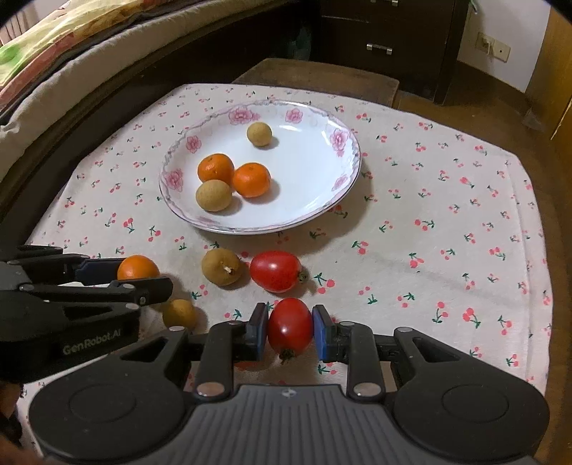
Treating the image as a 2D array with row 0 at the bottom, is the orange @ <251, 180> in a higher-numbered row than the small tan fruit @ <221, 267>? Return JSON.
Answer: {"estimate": "yes"}
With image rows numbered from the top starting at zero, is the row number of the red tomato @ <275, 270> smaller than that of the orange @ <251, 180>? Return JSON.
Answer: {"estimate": "no"}
